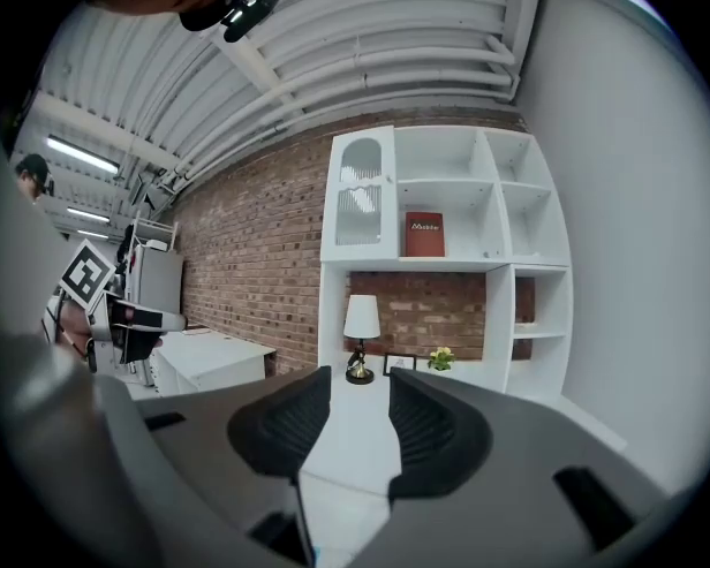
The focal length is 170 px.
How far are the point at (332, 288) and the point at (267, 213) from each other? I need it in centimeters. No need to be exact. The distance is about 95 centimeters.
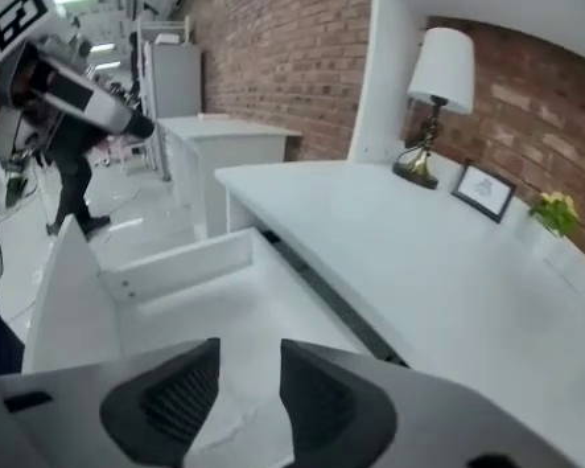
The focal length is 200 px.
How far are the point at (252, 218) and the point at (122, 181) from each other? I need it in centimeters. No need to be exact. The distance is about 250 centimeters.
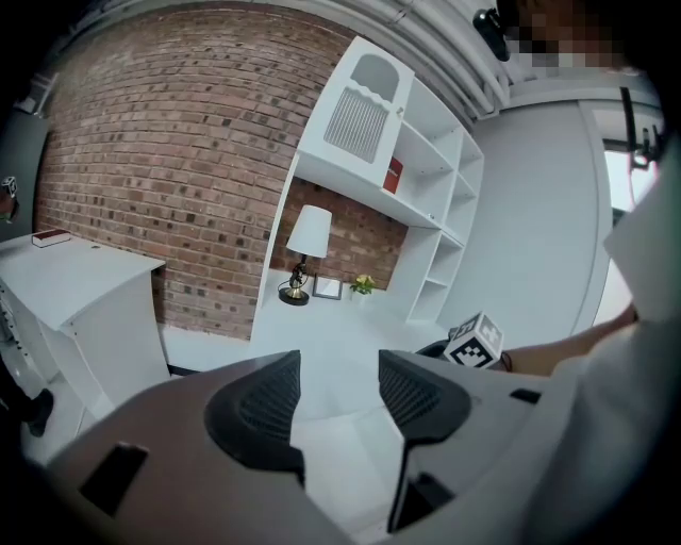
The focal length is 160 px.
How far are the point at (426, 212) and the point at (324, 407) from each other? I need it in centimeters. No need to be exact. The distance is about 92 centimeters.
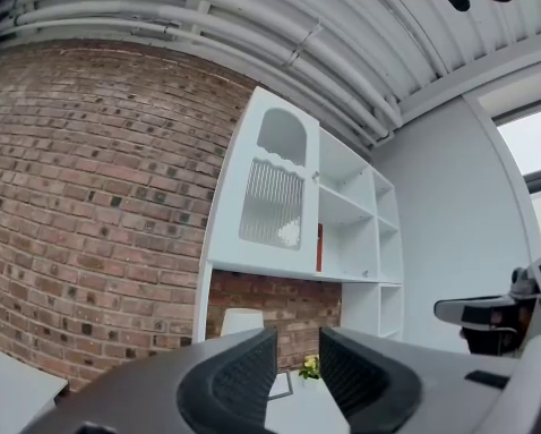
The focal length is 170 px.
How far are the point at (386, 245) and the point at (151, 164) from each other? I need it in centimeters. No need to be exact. The distance is about 129 centimeters.
